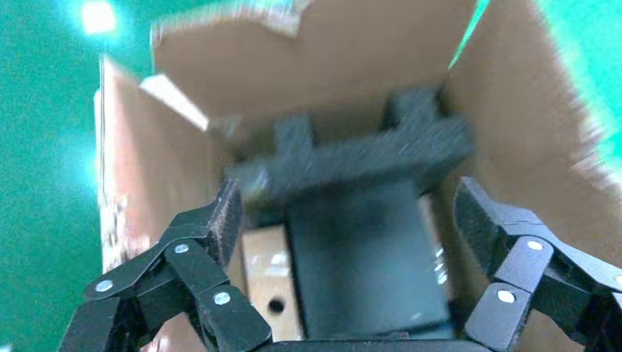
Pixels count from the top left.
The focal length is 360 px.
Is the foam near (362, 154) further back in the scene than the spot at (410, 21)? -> yes
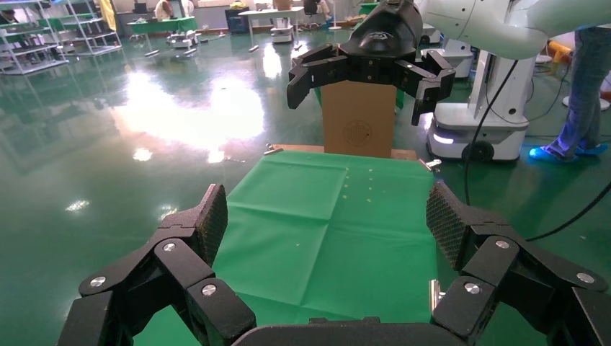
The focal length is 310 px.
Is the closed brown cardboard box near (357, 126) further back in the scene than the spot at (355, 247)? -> yes
